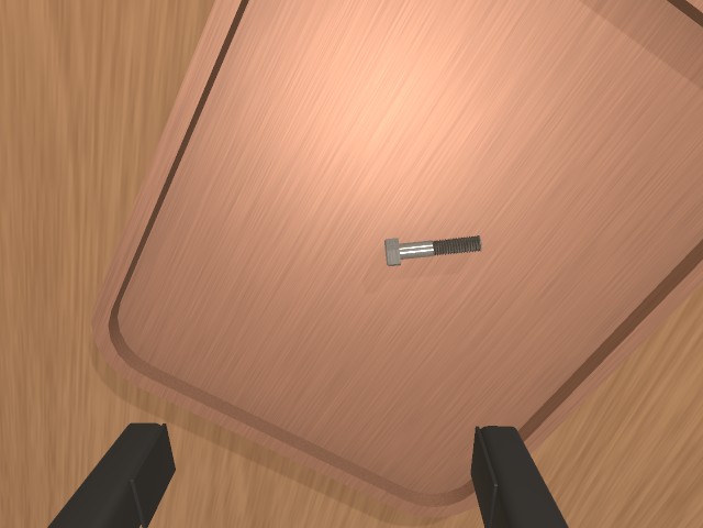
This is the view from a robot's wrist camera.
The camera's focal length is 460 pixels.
Quick one: gripper-relative move to the bolt, all three components in metres? Answer in a sentence.
In gripper coordinates, the offset from the fingertips to the bolt is 0.032 m to the right, 0.015 m up and 0.080 m forward.
Check whether the tray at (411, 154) lies right of the TCP.
yep
In your own frame, how far and which ways do you need to move to touch the spot at (98, 238) in metres? Answer in a sentence.
To land the fingertips on the spot at (98, 238), translate the gripper 0.096 m to the left, 0.013 m up and 0.093 m forward.
how do i move the hand so it points straight at the spot at (389, 138), left/right and up/down
Measure in metres. Answer in a sentence.
To point right at the spot at (389, 138), I need to shift 0.017 m to the right and 0.052 m up.
The spot at (670, 383): nearer than 0.3 m to the end effector's fingertips?
yep
From the hand camera, give the tray's vertical offset from the gripper centerline. Measure in metres. Answer in a sentence.
In the eye-in-hand camera, the up/down gap between the gripper's aim and the tray is 0.047 m up.
